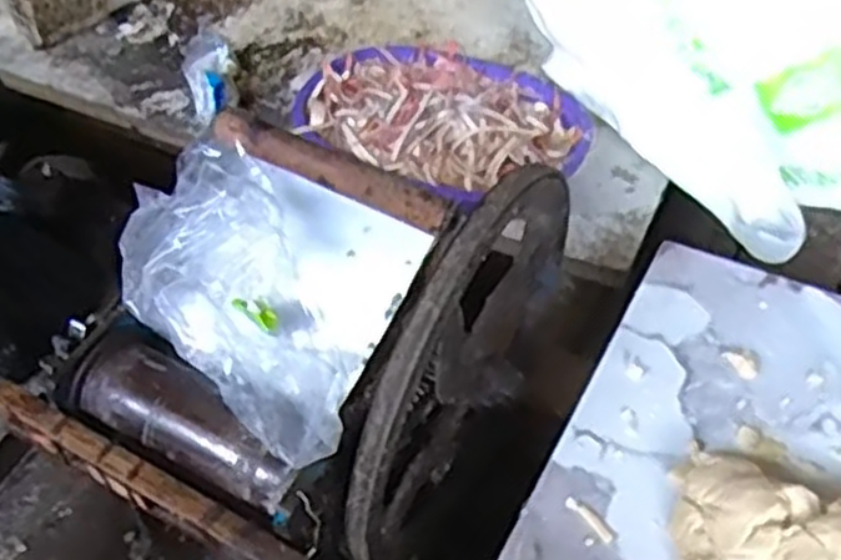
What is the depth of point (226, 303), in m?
0.519
